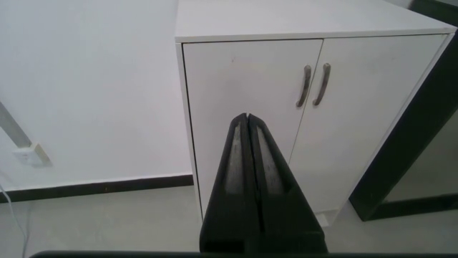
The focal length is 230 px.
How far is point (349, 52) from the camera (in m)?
0.364
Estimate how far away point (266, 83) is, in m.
0.377
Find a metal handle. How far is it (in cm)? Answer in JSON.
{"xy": [326, 67], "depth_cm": 36.9}
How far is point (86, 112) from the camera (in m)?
0.647
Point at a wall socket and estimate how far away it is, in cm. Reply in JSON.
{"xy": [31, 155], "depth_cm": 69.7}
